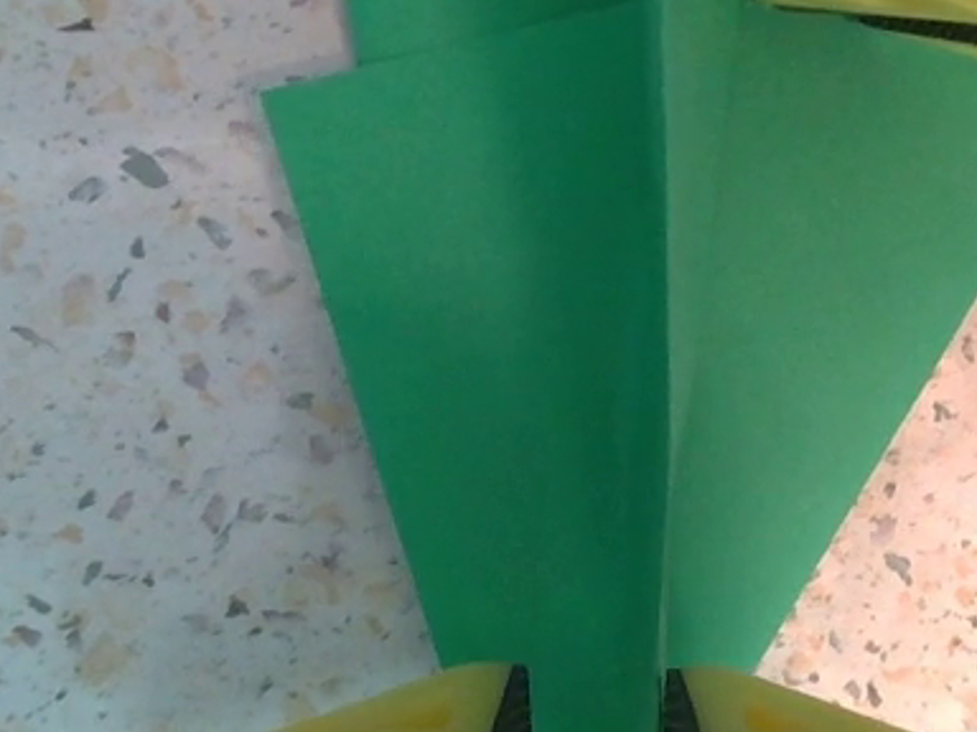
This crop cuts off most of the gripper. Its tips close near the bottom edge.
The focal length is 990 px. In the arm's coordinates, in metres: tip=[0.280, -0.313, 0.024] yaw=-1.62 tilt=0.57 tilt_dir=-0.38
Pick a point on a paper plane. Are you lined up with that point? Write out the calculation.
Paper plane: pixel (535, 326)
Going straight down, the gripper lands at: (577, 680)
Gap right in the picture ≈ -0.005 m
Gap up in the picture ≈ 0.037 m
Picture right, in the arm's axes = (cos(yaw), sin(yaw)) = (cos(-1.62), sin(-1.62)) = (-0.049, -0.999)
Picture up, in the arm's axes = (-sin(yaw), cos(yaw)) = (0.999, -0.049)
Move = gap right × picture right + gap up × picture up = -0.005 × (-0.049, -0.999) + 0.037 × (0.999, -0.049) = (0.037, 0.003) m
Target = tip + move = (0.280, -0.313) + (0.037, 0.003) = (0.317, -0.310) m
Length of the move = √(0.037² + 0.003²) = 0.037 m
Lined up (within 0.02 m)? 0.037 ≥ 0.02, so no
